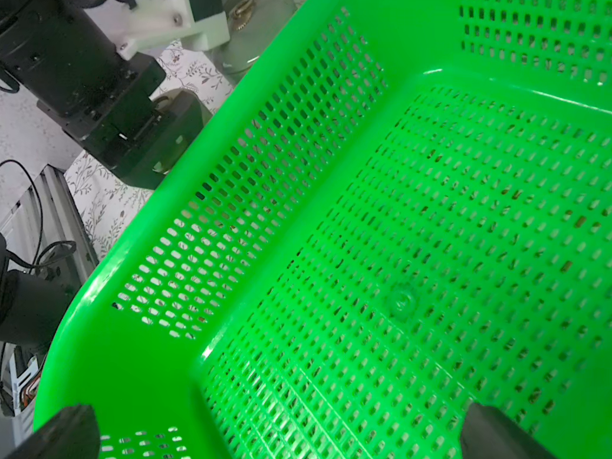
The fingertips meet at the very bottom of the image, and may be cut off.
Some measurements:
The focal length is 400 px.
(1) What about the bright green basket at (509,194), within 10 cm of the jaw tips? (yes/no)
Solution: no
